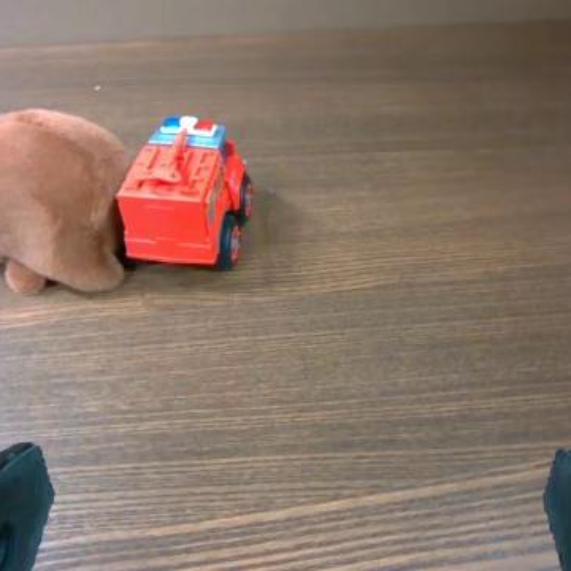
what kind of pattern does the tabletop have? it has a streaky wood grain pattern running across it.
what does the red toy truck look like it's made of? shiny hard plastic
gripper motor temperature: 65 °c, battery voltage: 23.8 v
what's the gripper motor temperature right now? 65 °c
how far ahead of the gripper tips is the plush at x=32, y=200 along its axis 18.3 centimeters.
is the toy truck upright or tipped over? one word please upright
